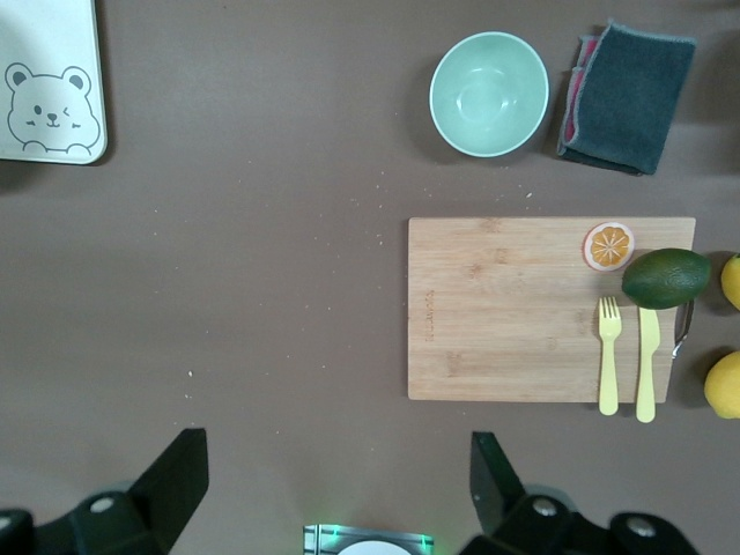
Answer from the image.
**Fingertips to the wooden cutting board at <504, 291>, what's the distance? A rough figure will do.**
42cm.

